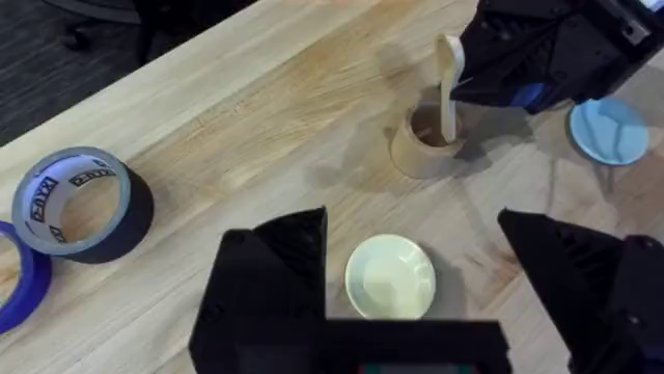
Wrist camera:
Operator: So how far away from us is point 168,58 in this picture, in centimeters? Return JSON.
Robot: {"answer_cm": 41.1}
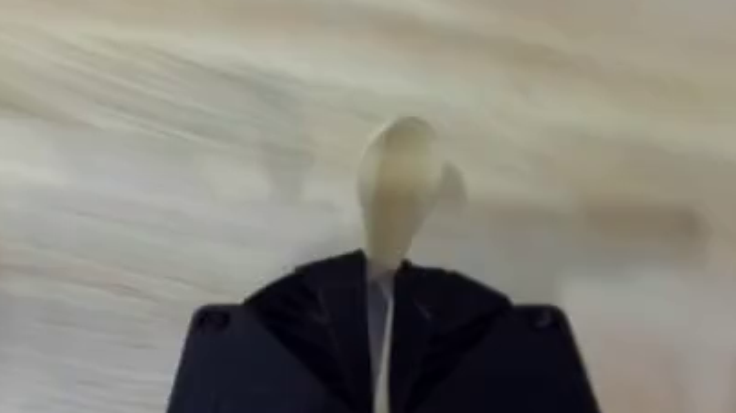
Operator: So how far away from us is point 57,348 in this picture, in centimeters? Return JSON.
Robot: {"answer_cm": 33.0}
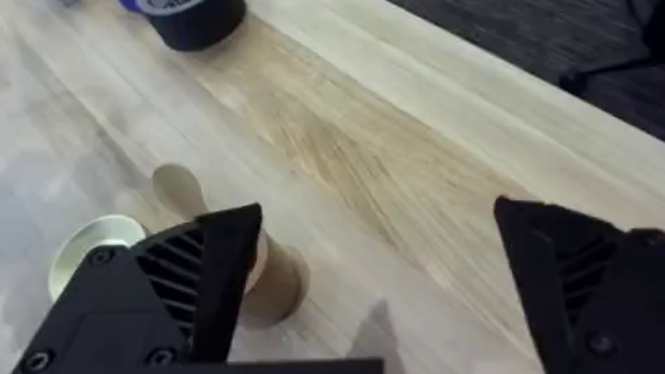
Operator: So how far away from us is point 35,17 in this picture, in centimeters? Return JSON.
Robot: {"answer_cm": 62.3}
